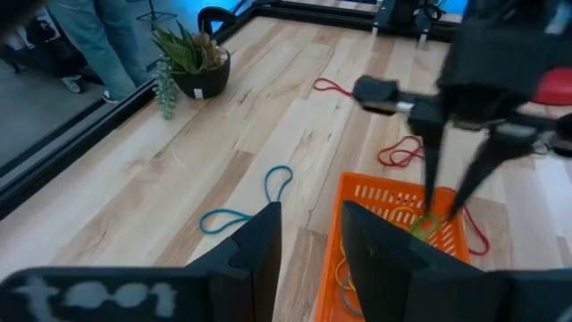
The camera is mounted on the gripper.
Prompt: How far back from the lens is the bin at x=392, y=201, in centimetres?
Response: About 30.0 centimetres

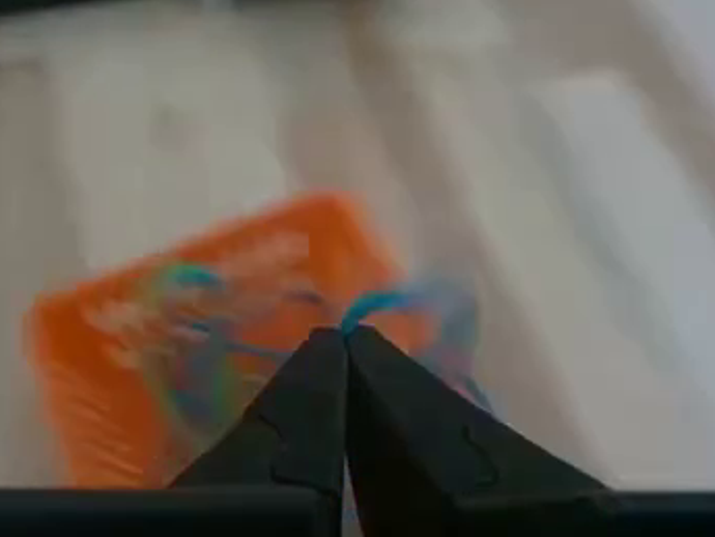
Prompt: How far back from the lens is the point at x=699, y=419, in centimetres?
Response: About 26.3 centimetres

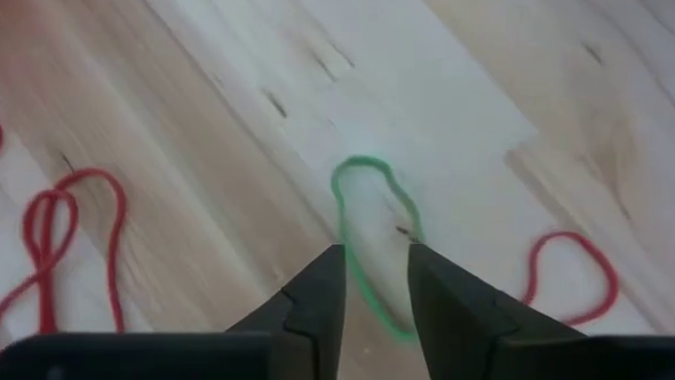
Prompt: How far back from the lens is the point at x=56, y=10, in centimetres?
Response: About 16.8 centimetres

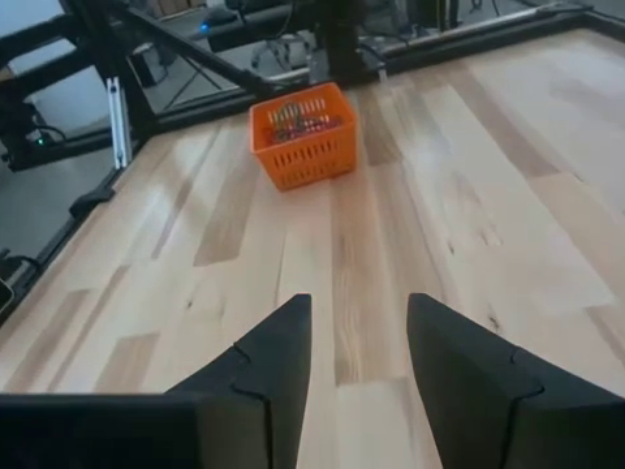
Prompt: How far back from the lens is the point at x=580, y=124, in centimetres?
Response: About 41.5 centimetres

